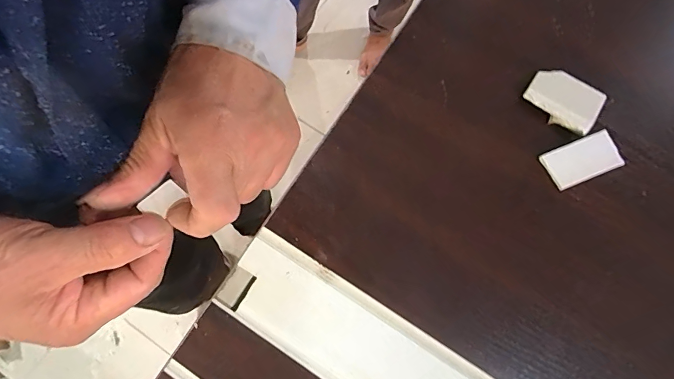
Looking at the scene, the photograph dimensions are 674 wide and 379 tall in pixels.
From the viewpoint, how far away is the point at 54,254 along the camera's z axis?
7.79 inches

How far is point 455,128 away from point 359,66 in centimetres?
109.7

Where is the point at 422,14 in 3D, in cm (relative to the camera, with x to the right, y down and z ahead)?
(6.7, -13.7, 31.3)

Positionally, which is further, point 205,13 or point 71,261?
point 205,13

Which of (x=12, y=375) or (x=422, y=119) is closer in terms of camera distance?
(x=422, y=119)

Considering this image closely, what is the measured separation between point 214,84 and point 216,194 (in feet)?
0.200

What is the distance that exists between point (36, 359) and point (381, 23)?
141.2 cm

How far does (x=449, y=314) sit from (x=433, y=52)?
0.633 ft

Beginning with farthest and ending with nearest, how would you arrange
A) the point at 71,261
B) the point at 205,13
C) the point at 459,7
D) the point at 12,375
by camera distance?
the point at 12,375
the point at 459,7
the point at 205,13
the point at 71,261

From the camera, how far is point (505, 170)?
11.30 inches

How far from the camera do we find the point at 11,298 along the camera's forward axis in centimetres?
19.6

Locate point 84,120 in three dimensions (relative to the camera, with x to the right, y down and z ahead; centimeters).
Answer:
(-14.4, -4.0, 22.9)

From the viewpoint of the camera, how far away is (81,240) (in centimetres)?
20.5

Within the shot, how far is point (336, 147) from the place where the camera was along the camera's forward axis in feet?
0.947

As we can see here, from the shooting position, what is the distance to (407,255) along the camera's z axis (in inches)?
10.76

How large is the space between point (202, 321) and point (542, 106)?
0.278 meters

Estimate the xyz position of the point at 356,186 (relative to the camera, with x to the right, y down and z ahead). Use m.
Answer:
(0.014, -0.002, 0.285)

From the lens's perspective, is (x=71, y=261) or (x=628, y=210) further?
(x=628, y=210)

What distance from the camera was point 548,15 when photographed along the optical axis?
320 millimetres

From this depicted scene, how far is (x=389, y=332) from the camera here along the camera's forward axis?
0.258 m

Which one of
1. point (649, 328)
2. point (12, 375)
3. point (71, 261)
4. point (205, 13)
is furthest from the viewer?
point (12, 375)

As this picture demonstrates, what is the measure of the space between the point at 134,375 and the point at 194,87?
1.196 m

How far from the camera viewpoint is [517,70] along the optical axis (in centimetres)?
30.3
